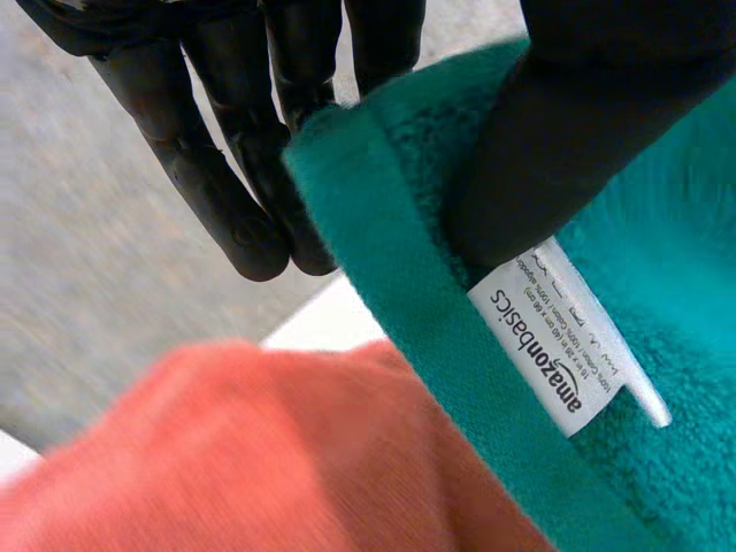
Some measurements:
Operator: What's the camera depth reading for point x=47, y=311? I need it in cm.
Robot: 50.6
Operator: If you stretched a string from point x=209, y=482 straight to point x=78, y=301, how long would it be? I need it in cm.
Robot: 42.2
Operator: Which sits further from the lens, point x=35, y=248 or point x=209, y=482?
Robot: point x=35, y=248
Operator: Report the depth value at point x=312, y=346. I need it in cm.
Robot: 55.5
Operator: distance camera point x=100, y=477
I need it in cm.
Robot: 22.8
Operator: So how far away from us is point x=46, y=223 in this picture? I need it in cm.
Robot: 48.2
